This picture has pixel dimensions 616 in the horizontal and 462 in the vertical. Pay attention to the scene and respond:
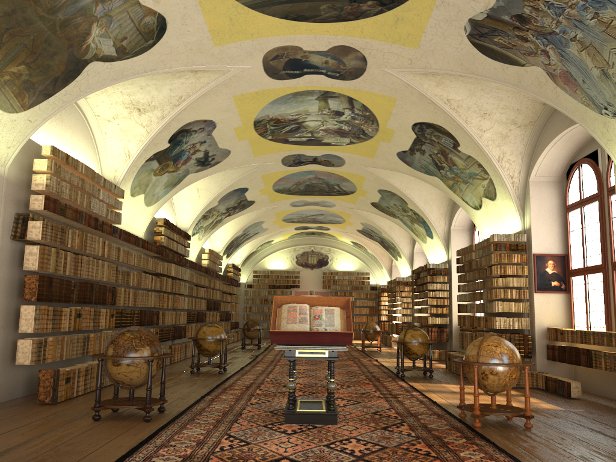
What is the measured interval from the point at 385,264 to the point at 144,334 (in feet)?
98.2

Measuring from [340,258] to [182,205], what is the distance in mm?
19593

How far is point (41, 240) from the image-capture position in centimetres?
1001

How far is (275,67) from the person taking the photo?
12542 millimetres

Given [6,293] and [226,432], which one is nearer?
[226,432]

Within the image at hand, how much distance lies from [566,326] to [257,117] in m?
9.98

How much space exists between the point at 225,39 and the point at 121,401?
726cm

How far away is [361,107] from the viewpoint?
48.5 ft

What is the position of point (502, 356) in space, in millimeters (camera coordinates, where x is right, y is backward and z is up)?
(3008, -8269, -1779)

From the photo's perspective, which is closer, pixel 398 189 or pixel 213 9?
pixel 213 9

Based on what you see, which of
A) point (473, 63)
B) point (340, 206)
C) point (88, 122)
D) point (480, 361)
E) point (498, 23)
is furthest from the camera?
point (340, 206)

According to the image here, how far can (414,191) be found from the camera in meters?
21.0

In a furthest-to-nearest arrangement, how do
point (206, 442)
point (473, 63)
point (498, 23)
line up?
1. point (473, 63)
2. point (498, 23)
3. point (206, 442)

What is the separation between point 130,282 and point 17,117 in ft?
20.4

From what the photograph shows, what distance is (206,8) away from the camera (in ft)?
32.1

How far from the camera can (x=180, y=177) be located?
56.8 ft

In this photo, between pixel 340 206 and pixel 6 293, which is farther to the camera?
pixel 340 206

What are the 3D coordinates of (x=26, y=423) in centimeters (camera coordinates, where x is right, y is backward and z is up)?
(-419, -795, -270)

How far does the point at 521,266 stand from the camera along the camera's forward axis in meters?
13.6

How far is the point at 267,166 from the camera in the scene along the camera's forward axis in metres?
20.5

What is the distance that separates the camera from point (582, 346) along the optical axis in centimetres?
1285

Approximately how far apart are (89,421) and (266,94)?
9.08 meters

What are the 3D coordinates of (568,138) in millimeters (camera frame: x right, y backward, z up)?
(6060, -12423, 2413)
